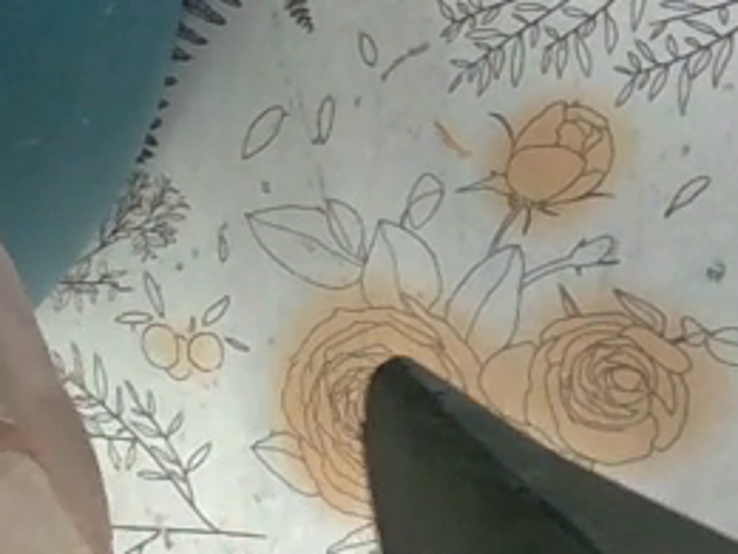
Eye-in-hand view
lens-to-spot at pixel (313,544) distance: 24.5 cm
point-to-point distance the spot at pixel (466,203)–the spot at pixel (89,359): 8.9 cm
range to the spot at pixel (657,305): 21.7 cm
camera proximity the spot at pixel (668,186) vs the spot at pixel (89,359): The spot at pixel (668,186)
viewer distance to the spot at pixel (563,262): 22.1 cm
